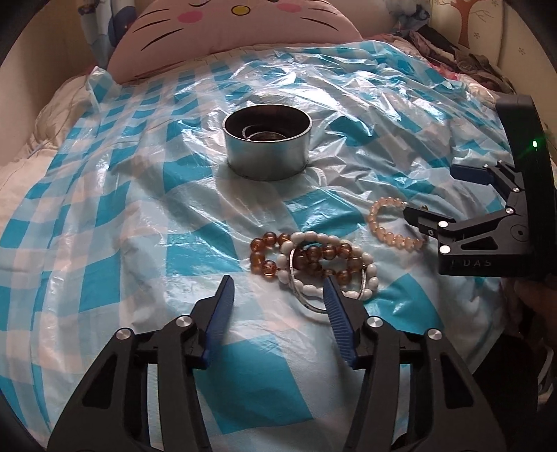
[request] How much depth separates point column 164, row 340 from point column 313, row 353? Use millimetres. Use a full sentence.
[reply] Relative to the camera, point column 313, row 353 is deeper than point column 164, row 340 by 36 mm.
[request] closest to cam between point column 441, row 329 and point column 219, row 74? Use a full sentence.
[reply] Between point column 441, row 329 and point column 219, row 74, the one closer to the camera is point column 441, row 329.
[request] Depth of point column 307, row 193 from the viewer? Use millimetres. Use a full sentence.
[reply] The depth at point column 307, row 193 is 202 mm.
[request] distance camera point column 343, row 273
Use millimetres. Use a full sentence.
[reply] The distance between the lens and point column 343, row 273 is 142 mm.
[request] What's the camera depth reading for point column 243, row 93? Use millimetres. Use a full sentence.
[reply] The z-distance from the camera to point column 243, row 93 is 350 mm.
